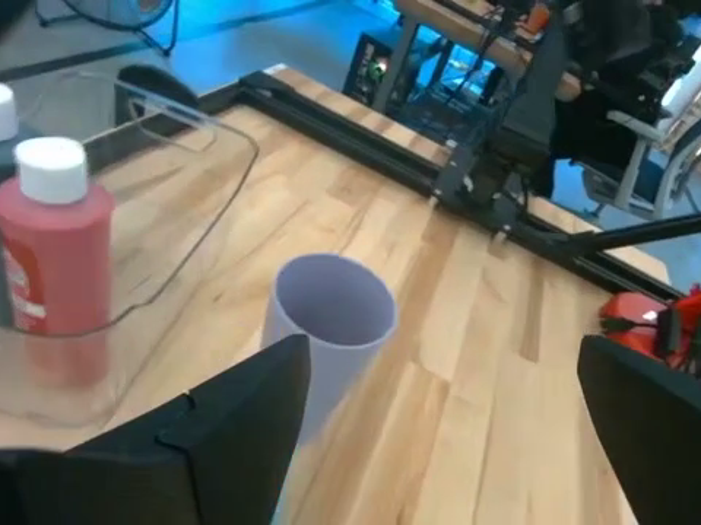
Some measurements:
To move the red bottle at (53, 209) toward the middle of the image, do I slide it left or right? Right
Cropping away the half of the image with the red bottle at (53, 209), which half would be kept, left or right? Right
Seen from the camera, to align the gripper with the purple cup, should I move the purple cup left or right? Right
